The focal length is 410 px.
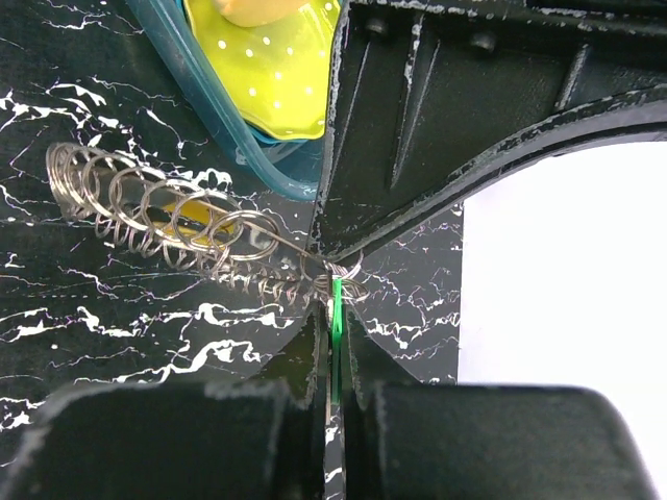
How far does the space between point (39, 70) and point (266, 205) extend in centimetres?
22.0

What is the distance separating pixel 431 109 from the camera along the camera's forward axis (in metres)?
0.116

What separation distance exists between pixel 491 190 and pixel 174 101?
56.9cm

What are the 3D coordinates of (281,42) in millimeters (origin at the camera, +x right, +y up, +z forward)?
(-57, 216, 413)

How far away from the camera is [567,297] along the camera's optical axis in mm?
653

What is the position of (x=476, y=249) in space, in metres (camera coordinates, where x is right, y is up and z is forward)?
(0.259, 0.009, 0.759)

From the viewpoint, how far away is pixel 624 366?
0.597 meters

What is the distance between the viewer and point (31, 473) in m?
0.030

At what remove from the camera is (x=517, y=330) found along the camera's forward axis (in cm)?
70.6

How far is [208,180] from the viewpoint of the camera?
393 mm

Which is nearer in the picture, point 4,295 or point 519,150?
point 519,150

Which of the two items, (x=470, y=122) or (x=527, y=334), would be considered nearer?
(x=470, y=122)

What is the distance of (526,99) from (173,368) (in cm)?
36.6

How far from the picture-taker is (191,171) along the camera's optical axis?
37.9 cm

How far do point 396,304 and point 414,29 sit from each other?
0.542 m

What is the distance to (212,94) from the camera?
0.307 m
